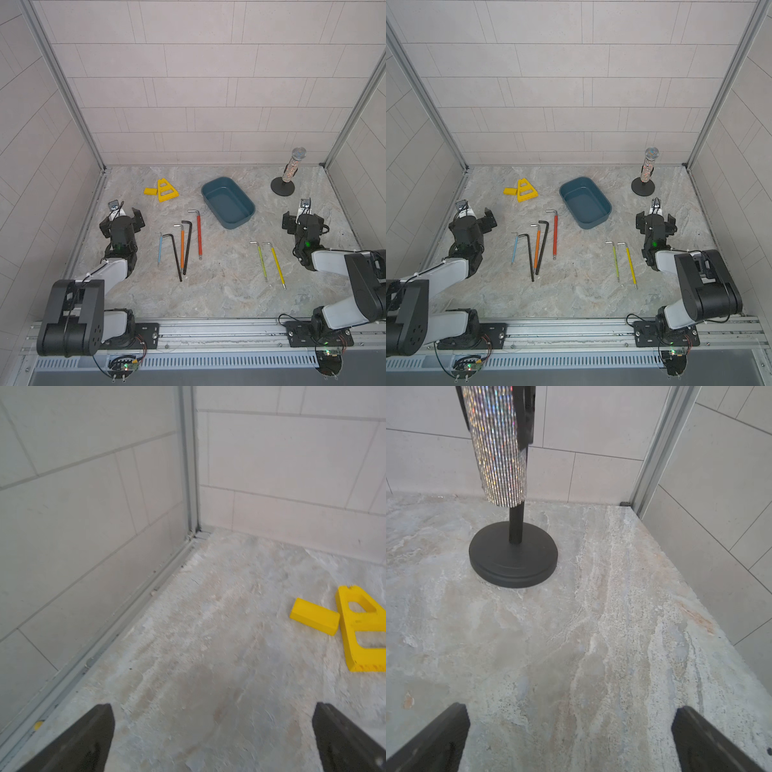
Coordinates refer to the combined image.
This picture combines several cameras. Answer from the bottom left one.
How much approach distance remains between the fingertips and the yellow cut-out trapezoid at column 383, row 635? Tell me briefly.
16.3 cm ahead.
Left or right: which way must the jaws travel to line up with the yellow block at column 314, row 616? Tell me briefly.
My answer: right.
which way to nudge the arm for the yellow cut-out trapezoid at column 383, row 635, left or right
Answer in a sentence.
It's right for the yellow cut-out trapezoid at column 383, row 635.
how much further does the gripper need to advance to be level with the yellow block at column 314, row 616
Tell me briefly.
Looks like 17.7 cm.
